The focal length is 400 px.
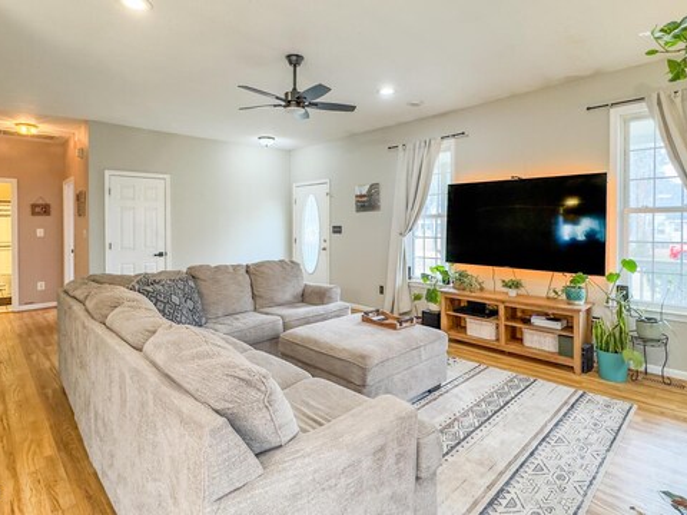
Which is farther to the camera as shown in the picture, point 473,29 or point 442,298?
point 442,298

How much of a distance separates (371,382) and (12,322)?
552cm

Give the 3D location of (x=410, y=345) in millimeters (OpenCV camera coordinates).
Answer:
(471, 623, 2823)

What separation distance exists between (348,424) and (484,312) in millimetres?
3197

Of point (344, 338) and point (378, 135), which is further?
point (378, 135)

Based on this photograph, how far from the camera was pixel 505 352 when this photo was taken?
397 centimetres

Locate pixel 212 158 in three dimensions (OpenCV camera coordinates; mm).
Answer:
(-2019, -1534, 6210)

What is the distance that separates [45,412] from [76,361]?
81 centimetres

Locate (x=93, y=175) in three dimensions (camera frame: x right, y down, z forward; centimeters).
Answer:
(-317, -104, 513)

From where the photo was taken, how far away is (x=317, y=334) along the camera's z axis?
2974mm

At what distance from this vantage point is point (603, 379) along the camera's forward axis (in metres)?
3.30

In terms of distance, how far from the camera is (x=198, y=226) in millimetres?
6084

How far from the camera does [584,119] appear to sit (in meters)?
3.70

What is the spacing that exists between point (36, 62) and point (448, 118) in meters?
4.06

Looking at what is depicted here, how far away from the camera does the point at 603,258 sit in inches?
136

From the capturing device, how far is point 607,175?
3.50m

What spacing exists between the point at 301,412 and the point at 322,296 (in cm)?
243

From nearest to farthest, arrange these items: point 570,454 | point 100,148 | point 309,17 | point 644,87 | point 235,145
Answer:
1. point 570,454
2. point 309,17
3. point 644,87
4. point 100,148
5. point 235,145

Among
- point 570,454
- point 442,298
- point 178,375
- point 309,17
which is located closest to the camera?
point 178,375

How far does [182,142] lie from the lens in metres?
5.90

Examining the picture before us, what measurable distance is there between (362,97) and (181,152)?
120 inches

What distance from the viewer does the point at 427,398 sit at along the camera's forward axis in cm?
293

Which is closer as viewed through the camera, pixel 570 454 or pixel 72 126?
pixel 570 454
